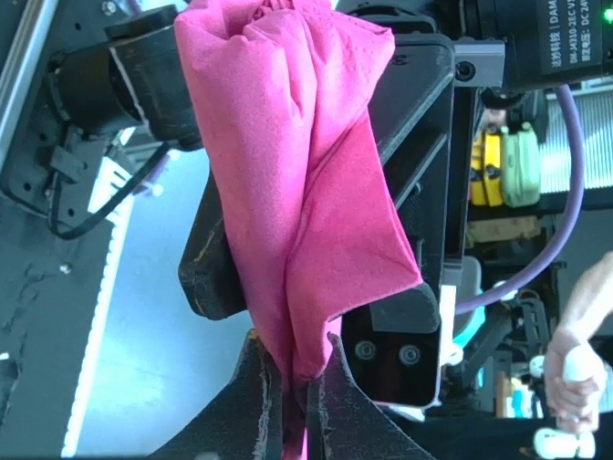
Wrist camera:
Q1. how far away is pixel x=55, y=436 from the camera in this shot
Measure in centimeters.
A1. 40.8 cm

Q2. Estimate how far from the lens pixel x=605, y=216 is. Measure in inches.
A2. 176.2 in

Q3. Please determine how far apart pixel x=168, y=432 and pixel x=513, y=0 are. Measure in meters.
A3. 0.447 m

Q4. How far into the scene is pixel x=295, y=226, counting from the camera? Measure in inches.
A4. 4.3 in

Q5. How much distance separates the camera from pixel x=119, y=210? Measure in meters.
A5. 0.489 m

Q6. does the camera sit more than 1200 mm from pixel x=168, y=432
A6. no

